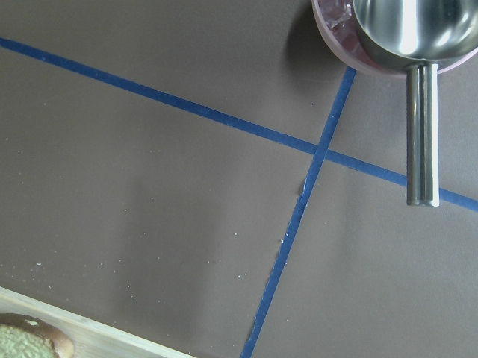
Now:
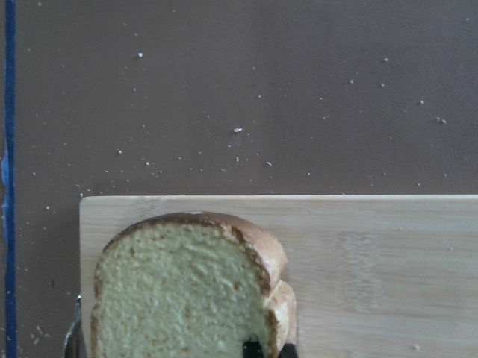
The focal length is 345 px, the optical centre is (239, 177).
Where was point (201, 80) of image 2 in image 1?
[26, 227]
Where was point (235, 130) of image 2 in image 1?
[37, 262]
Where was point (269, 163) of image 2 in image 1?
[49, 286]
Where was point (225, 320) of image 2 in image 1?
out of view
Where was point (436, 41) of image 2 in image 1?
[144, 261]
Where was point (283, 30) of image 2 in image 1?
[78, 222]
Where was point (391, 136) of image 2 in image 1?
[111, 296]
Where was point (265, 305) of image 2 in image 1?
out of view
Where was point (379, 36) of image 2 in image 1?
[121, 247]
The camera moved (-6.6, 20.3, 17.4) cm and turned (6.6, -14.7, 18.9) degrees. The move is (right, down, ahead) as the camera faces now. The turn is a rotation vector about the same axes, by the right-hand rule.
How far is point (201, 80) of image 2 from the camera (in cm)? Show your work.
Match in image 1: (26, 227)
Lens distortion: small
Corrected for the turn = (26, 227) rotated by (-6.6, 14.7, -18.9) degrees = (158, 309)
Disparity in y = 309 − 80 = 229 px
Pixels from centre = 309 − 177 = 132 px
Depth = (focal length × move down − pixels from centre × move ahead) ÷ disparity = (345 × 20.3 − 132 × 17.4) ÷ 229 = (7003.5 − 2296.8) ÷ 229 = 4706.7 ÷ 229 = 20.6 cm
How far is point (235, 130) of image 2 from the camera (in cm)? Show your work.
Match in image 1: (37, 262)
Lens distortion: small
Corrected for the turn = (37, 262) rotated by (-6.6, 14.7, -18.9) degrees = (176, 339)
Disparity in y = 339 − 130 = 209 px
Pixels from centre = 339 − 177 = 162 px
Depth = (focal length × move down − pixels from centre × move ahead) ÷ disparity = (345 × 20.3 − 162 × 17.4) ÷ 209 = (7003.5 − 2818.8) ÷ 209 = 4184.7 ÷ 209 = 20.0 cm
